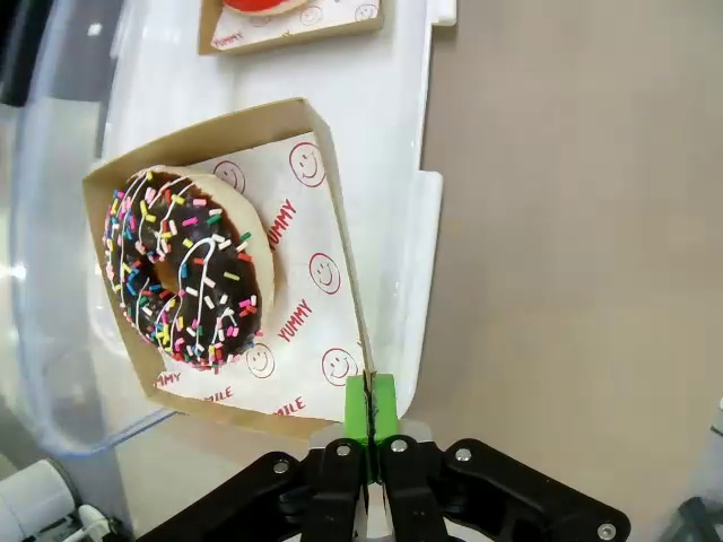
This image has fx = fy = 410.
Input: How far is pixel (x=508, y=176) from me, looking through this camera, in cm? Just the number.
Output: 24.5
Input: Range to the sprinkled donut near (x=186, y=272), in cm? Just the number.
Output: 15.0
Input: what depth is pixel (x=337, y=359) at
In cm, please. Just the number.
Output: 16.8
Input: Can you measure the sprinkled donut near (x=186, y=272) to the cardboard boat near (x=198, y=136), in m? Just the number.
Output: 0.057
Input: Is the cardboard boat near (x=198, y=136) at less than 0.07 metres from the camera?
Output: Nope
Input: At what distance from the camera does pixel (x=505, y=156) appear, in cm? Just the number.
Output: 24.4
